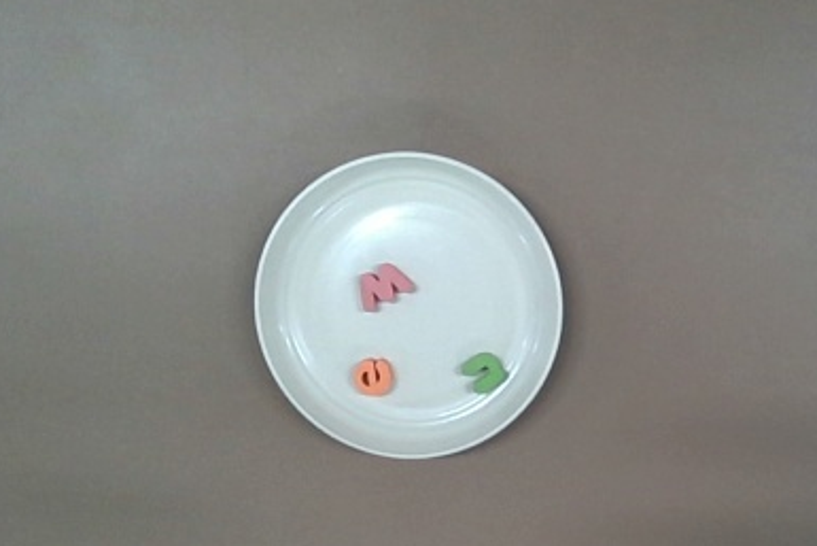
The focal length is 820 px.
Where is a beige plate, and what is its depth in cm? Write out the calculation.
Position in the image: (296, 334)
Edges: (255, 305), (563, 305)
Apparent span = 563 − 255 = 308 px
Physical span ≈ 19.9 cm
Depth = focal length × physical span ÷ apparent span = 820 × 19.9 ÷ 308 = 53.0 cm
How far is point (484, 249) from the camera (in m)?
0.541
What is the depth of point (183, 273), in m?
0.551
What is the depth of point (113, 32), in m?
0.522
